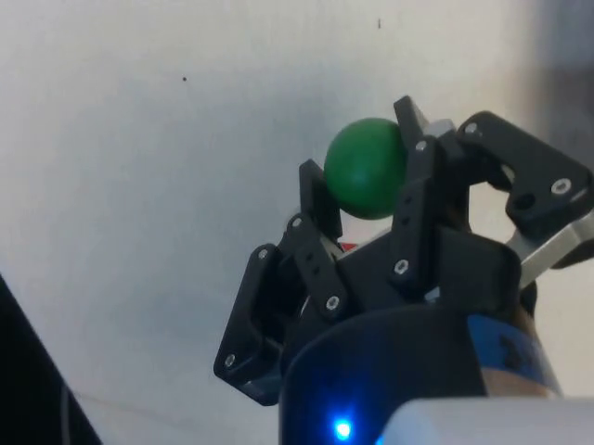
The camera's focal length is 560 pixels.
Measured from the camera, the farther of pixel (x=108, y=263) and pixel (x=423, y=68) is pixel (x=108, y=263).
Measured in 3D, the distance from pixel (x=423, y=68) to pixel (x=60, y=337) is 37 centimetres.
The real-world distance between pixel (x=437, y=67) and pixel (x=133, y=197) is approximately 21 centimetres.
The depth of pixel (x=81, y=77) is 33 centimetres.
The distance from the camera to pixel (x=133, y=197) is 38 centimetres.
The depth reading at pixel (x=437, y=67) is 31 centimetres.
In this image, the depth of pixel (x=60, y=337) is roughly 48 centimetres.
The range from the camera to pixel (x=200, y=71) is 32 centimetres.
